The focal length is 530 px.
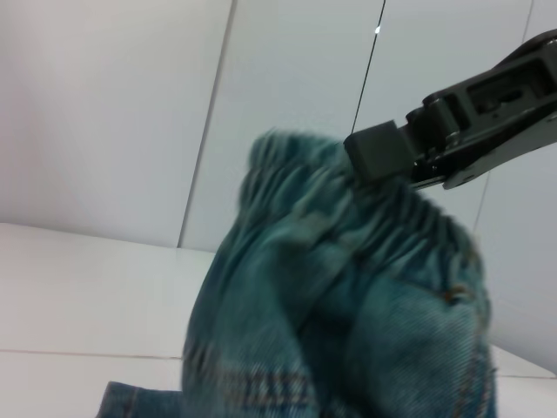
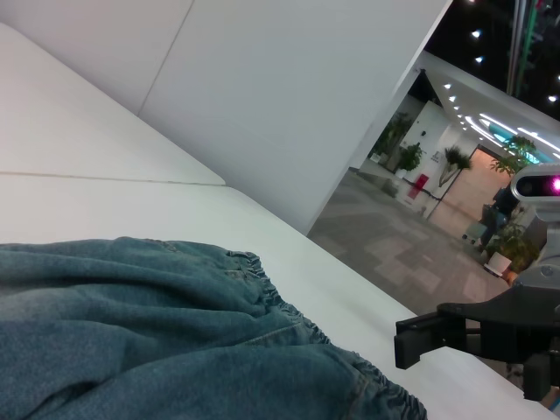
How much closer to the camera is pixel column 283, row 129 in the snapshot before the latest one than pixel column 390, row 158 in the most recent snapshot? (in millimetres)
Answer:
4469 mm
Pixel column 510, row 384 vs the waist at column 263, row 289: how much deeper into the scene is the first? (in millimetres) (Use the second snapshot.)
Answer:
212 mm
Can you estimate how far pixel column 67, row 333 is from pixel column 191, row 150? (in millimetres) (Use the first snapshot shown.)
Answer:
635 mm
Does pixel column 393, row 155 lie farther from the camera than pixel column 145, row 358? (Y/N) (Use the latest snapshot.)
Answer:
Y
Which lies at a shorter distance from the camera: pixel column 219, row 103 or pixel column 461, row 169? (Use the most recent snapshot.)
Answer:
pixel column 219, row 103
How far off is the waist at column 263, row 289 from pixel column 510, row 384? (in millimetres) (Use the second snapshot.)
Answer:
406 mm
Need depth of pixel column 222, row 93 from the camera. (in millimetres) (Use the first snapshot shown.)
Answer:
1073 mm
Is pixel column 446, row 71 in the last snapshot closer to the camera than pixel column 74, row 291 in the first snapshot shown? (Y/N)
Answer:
N
